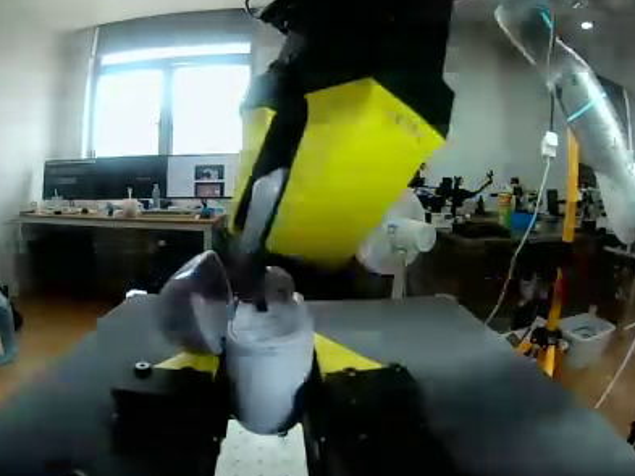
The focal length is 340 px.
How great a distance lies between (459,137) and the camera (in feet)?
9.462

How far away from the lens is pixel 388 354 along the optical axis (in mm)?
471

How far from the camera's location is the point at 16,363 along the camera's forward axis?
1217 mm

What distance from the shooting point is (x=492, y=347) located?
469 millimetres

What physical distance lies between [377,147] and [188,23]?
329.9cm

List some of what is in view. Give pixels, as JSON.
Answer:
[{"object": "case", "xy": [269, 371]}]

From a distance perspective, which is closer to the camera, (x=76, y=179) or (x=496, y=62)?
(x=76, y=179)

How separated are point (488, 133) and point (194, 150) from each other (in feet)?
9.108

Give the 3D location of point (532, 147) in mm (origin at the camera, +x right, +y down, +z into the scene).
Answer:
(2261, -856, 2924)

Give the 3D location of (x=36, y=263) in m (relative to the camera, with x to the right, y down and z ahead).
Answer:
(-2.439, 0.292, 2.238)

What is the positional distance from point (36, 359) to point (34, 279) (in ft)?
4.295

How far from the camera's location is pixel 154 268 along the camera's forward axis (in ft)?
8.994

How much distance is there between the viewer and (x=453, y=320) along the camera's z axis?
58.7cm

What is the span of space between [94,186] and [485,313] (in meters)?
2.826

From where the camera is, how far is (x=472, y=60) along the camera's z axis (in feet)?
9.018

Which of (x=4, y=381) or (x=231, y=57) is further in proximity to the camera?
(x=231, y=57)

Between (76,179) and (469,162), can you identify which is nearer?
(76,179)

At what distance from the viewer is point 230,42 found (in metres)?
2.573
